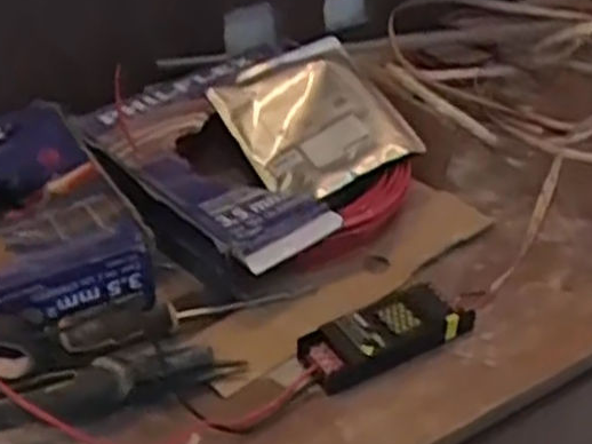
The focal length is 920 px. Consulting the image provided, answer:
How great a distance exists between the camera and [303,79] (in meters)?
0.928

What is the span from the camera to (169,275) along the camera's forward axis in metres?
0.805

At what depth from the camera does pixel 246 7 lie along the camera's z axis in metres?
1.038

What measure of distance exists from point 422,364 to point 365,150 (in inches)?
9.29

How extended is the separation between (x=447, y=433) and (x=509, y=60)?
1.892 feet

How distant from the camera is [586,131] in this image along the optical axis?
3.250 feet

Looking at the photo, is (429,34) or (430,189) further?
(429,34)

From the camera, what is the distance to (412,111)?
90.0cm

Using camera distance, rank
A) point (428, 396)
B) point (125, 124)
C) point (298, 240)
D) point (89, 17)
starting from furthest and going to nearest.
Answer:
point (89, 17) → point (125, 124) → point (298, 240) → point (428, 396)

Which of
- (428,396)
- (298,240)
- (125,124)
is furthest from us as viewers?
(125,124)

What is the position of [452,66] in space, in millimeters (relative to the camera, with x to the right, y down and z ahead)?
(182, -180, 1077)

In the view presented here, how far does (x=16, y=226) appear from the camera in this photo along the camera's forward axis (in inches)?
29.95

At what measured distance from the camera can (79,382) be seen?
2.176 ft

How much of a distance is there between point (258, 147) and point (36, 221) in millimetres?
226

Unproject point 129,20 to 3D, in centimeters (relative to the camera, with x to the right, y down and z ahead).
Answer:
(-18.3, -22.2, 102.5)

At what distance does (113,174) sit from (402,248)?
0.267m

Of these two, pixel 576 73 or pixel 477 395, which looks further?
pixel 576 73

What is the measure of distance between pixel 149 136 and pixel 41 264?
182mm

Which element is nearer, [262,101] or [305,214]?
[305,214]

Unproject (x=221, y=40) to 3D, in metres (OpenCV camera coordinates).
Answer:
(-0.085, -0.205, 1.055)

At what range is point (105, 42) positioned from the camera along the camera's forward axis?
1.031 m

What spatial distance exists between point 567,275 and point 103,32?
563 mm

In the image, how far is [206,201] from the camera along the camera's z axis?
782 millimetres
